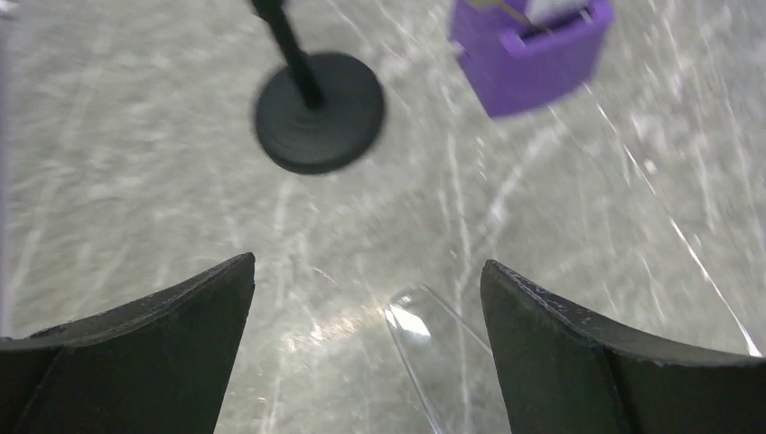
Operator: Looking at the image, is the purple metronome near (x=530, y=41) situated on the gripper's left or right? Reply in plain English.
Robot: From the hand's current position, the purple metronome near (x=530, y=41) is to the right.
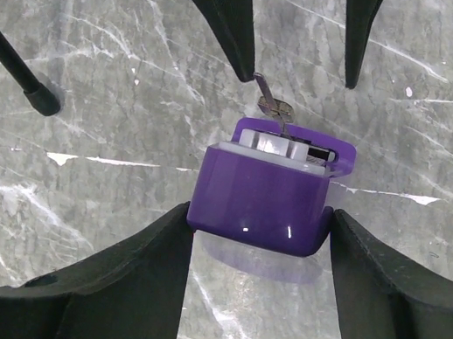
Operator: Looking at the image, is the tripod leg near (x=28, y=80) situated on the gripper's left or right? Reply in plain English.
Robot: From the hand's current position, the tripod leg near (x=28, y=80) is to the left.
